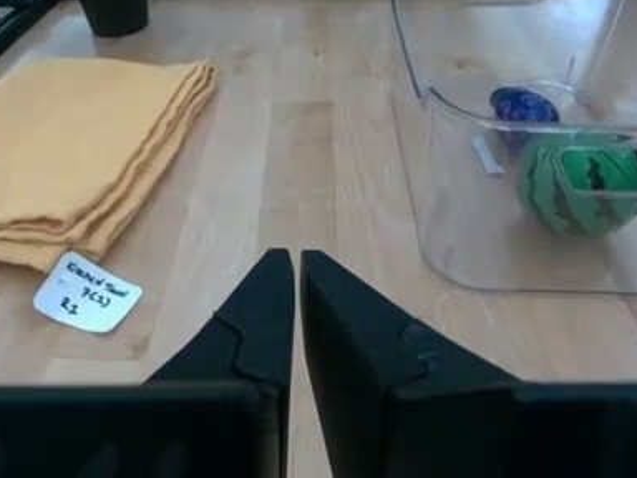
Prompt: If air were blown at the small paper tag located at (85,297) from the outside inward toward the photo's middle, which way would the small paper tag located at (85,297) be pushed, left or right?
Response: right

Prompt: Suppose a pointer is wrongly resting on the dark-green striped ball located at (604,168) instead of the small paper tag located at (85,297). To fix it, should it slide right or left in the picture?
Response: left

